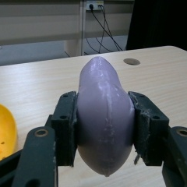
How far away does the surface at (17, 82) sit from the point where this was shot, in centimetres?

approx. 37.4 cm

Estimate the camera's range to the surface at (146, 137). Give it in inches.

approx. 3.0 in

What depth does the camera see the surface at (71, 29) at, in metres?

approx. 1.785 m

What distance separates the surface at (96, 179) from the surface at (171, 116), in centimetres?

approx. 19.0 cm

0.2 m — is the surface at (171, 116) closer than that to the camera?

no

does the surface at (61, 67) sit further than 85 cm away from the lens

no

